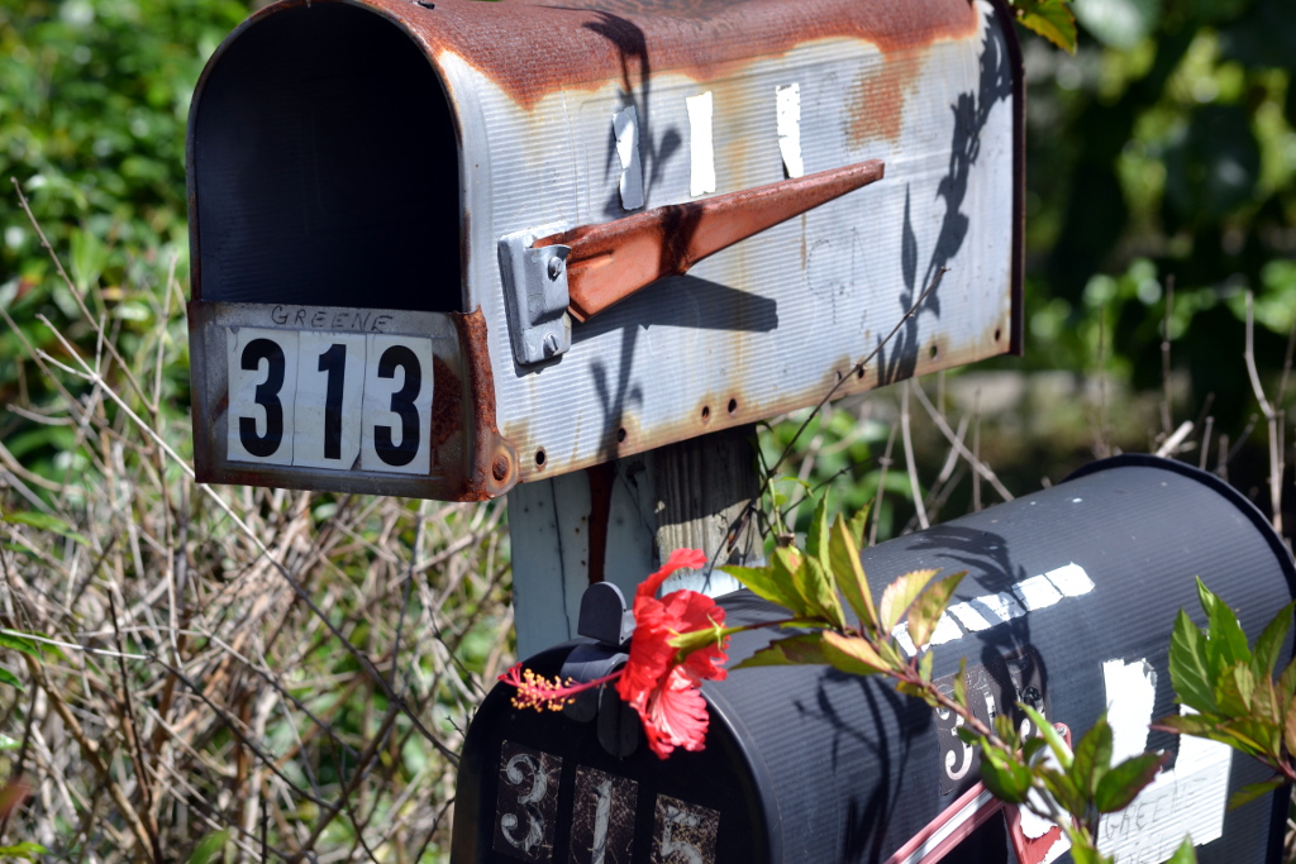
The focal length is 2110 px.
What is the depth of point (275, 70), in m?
1.067
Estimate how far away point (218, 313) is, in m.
1.020
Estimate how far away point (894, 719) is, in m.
0.979
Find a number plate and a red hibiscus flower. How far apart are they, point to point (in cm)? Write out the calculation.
Number plate: at (344, 401), depth ≈ 99.0 cm
Red hibiscus flower: at (654, 663), depth ≈ 91.7 cm
Gap in the image plane ≈ 18.5 cm
Depth gap = 99.0 - 91.7 = 7.3 cm
Total distance = √(gap in the image plane² + depth gap²) = √(18.5² + 7.3²) = 19.9 cm
